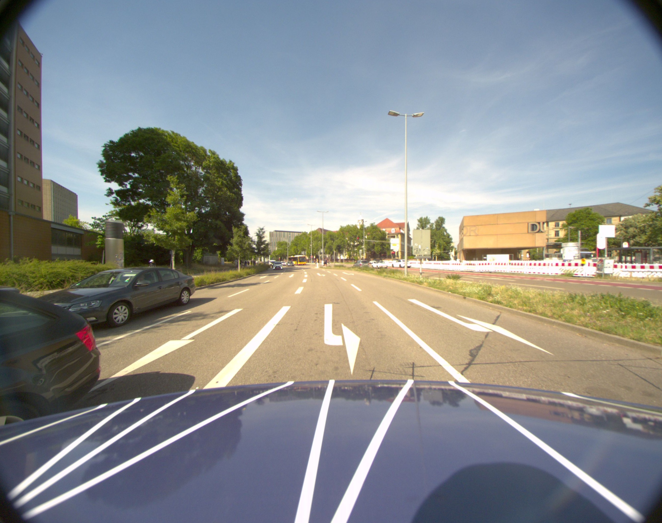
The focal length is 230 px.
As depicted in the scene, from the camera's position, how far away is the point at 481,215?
3249 centimetres

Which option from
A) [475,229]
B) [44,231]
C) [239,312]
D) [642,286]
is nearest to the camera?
[239,312]

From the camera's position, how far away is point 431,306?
7836 mm

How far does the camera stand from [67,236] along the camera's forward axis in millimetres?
23112

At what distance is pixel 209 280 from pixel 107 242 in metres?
7.11

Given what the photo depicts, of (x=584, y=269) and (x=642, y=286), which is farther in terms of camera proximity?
(x=584, y=269)

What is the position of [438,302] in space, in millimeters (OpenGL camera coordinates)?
(3776, -1383, -8296)

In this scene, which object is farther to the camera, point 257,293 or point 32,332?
point 257,293

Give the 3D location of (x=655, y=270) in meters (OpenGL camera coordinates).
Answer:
(20.17, -0.38, -14.52)

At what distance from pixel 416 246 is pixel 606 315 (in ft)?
30.5

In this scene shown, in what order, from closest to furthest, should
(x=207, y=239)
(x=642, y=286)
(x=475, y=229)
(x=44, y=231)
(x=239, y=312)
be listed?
(x=239, y=312) < (x=642, y=286) < (x=44, y=231) < (x=207, y=239) < (x=475, y=229)

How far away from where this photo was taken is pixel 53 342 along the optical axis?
6.81ft

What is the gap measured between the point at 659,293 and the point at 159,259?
50.5 metres

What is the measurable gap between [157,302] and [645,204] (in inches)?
3980

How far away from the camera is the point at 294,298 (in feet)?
33.4

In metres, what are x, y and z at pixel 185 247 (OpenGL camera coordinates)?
(-8.20, 0.95, -12.95)

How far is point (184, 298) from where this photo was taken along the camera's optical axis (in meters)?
8.49

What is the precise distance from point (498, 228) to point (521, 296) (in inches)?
1135

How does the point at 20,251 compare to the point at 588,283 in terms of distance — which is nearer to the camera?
the point at 588,283

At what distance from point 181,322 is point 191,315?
809mm

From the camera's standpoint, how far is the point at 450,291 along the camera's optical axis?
10.4 meters

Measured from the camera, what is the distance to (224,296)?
453 inches

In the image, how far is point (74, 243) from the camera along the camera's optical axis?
24365 mm
